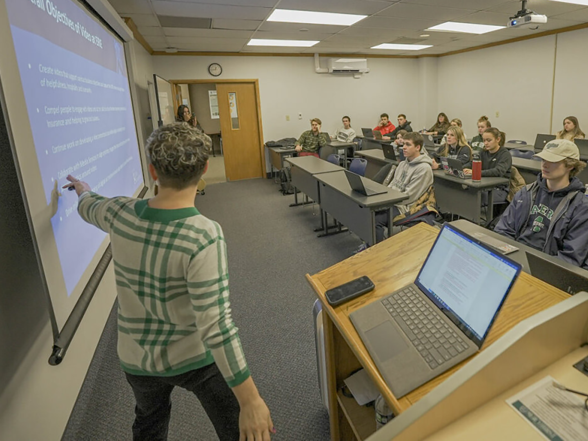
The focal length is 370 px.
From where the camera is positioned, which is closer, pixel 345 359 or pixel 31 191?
pixel 31 191

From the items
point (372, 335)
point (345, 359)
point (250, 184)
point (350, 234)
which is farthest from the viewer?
point (250, 184)

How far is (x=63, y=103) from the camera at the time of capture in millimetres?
1668

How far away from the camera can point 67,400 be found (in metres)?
1.89

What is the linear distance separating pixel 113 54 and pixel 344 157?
5511mm

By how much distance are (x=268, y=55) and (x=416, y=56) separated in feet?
12.6

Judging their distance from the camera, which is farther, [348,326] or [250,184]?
[250,184]

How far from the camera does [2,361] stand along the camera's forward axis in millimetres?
1342

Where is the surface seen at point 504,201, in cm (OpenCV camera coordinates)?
(240, -21, 404)

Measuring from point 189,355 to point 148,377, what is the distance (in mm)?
165

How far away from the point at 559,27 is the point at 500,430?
7660 mm

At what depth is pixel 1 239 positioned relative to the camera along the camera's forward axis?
140 centimetres

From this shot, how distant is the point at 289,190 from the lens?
7045 mm

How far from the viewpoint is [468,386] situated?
721 millimetres

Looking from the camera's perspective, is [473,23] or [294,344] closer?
[294,344]

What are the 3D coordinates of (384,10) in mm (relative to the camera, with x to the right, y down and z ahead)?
(1110, -2560, 4494)

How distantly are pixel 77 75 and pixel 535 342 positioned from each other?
7.08 feet

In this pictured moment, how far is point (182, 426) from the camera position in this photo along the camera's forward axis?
1948 mm

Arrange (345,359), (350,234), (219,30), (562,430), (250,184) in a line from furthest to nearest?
(250,184), (219,30), (350,234), (345,359), (562,430)

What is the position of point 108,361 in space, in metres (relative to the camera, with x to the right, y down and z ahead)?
(-1.18, 0.91, 2.54)

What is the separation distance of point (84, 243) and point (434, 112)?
9.68 meters

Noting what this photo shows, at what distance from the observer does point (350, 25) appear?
536cm

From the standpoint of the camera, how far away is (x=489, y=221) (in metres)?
3.89
